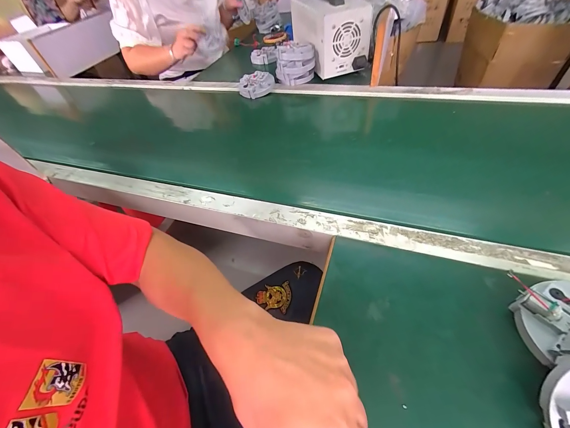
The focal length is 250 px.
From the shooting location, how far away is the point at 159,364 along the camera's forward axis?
40.5 centimetres

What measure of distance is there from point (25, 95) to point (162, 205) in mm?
1827

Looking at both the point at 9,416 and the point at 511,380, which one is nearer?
the point at 9,416

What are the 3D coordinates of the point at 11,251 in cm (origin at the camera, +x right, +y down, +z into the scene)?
(-20.3, 2.8, 18.6)

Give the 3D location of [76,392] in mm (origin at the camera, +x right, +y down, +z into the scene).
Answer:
(-195, 167, 235)

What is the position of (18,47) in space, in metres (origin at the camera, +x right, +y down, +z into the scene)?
(-1.245, -0.777, 1.172)

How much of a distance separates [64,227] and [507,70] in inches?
75.22

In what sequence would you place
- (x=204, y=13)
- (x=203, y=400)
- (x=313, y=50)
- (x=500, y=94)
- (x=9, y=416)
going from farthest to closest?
(x=204, y=13), (x=313, y=50), (x=500, y=94), (x=203, y=400), (x=9, y=416)

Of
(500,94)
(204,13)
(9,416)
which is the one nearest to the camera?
(9,416)

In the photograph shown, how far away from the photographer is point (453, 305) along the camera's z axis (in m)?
0.291

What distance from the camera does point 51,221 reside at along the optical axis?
0.219 m

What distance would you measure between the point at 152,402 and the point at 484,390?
38.2cm

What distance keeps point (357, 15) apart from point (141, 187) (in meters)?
0.632

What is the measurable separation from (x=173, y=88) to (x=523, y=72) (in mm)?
1714

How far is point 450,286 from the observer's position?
1.006 ft

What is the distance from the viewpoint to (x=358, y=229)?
37.4 centimetres

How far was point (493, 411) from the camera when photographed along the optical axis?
0.750 ft

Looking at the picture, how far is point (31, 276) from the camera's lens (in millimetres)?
196

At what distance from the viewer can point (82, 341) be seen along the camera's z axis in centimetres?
23.8

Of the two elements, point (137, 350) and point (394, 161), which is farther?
point (394, 161)

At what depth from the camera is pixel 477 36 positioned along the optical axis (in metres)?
1.380

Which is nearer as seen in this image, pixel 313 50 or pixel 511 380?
pixel 511 380

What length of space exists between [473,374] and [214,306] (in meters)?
0.260
